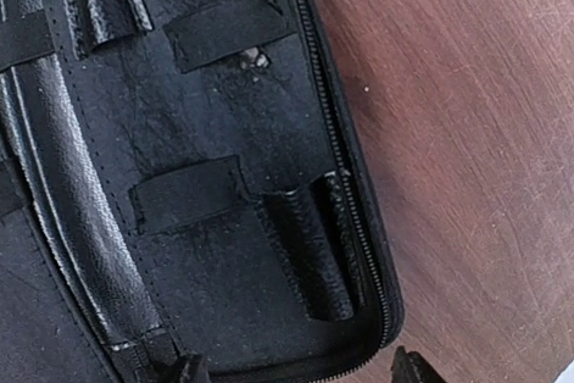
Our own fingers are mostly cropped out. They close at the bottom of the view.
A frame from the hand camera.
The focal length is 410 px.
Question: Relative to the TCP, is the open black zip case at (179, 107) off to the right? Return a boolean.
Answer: false

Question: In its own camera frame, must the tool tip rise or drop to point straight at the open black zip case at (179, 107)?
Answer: up

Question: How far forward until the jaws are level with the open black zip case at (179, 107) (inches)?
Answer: 2.6

